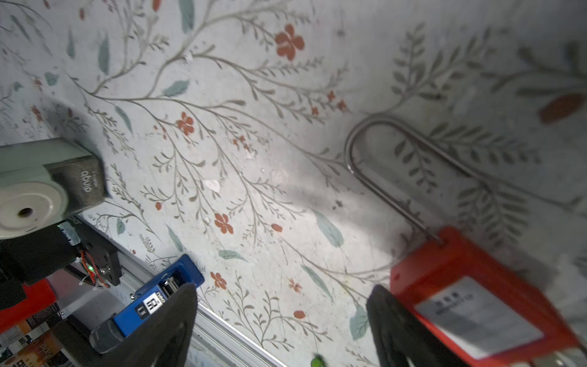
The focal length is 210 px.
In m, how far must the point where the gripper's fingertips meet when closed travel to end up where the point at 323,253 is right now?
0.044

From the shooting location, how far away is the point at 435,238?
3.78 inches

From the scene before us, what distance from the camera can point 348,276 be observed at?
0.418ft

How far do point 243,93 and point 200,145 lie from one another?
5.1 centimetres

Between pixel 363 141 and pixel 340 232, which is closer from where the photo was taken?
pixel 363 141

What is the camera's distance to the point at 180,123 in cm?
14.7

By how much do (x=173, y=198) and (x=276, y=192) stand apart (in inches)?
4.10

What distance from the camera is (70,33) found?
16.8cm

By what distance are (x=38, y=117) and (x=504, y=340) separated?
0.431 meters

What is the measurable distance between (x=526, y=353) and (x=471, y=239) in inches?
1.57

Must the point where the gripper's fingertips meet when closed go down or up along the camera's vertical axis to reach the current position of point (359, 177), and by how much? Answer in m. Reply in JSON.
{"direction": "up", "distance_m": 0.051}

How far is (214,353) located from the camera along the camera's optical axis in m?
0.238

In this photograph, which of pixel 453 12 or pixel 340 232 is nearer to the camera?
pixel 453 12

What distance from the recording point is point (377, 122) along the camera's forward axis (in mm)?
93

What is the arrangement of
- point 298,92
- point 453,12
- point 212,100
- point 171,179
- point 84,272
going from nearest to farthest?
1. point 453,12
2. point 298,92
3. point 212,100
4. point 171,179
5. point 84,272

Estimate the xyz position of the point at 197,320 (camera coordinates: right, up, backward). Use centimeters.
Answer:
(-9.9, -15.2, -23.7)

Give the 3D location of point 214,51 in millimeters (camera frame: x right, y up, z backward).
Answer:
(-39, 68, -117)

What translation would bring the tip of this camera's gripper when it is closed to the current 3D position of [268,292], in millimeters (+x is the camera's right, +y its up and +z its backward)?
(-11, -35, -71)

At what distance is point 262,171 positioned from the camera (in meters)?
0.129

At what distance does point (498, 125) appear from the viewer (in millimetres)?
76

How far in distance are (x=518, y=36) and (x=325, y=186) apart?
86 millimetres

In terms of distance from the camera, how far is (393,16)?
3.11 inches

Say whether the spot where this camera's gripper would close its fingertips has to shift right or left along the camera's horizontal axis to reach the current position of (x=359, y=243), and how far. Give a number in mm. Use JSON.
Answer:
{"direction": "right", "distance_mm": 44}

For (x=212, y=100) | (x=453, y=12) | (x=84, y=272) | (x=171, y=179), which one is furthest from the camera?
(x=84, y=272)

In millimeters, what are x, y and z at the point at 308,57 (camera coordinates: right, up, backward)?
(12, 53, -97)

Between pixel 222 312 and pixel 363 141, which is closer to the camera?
pixel 363 141

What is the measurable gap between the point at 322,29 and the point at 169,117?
0.118 meters
